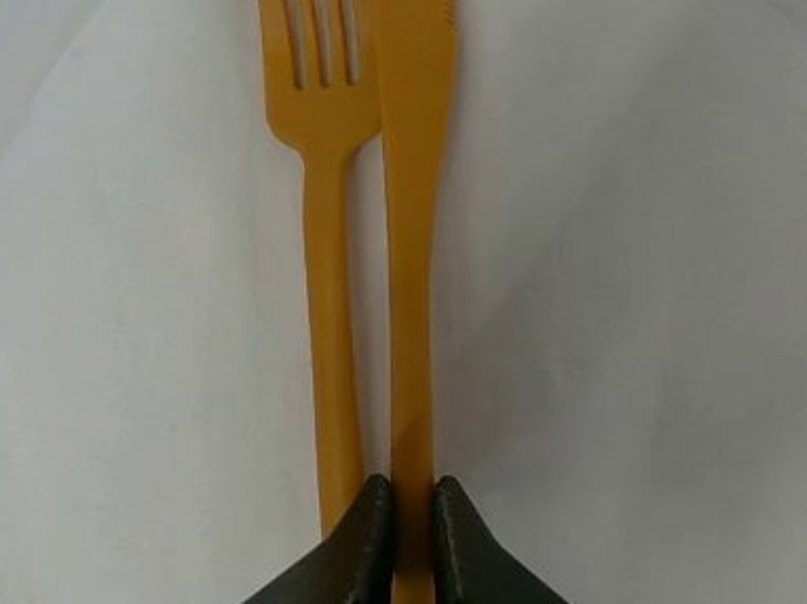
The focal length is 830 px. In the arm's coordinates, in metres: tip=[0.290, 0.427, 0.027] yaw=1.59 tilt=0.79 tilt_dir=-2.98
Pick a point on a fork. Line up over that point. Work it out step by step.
Fork: pixel (322, 106)
Where the gripper would land: (419, 486)
Gap right in the image ≈ -0.016 m
Gap up in the image ≈ 0.068 m
Image right, in the arm's axes = (cos(yaw), sin(yaw)) = (cos(1.59), sin(1.59)) = (-0.019, 1.000)
Image up, in the arm's axes = (-sin(yaw), cos(yaw)) = (-1.000, -0.019)
Move = gap right * image right + gap up * image up = -0.016 * (-0.019, 1.000) + 0.068 * (-1.000, -0.019) = (-0.068, -0.017) m
Goal = tip + move = (0.290, 0.427) + (-0.068, -0.017) = (0.222, 0.410) m
Distance to move = sqrt((-0.068)^2 + (-0.017)^2) = 0.070 m
Lined up already (within 0.02 m)? 0.070 >= 0.02, so no
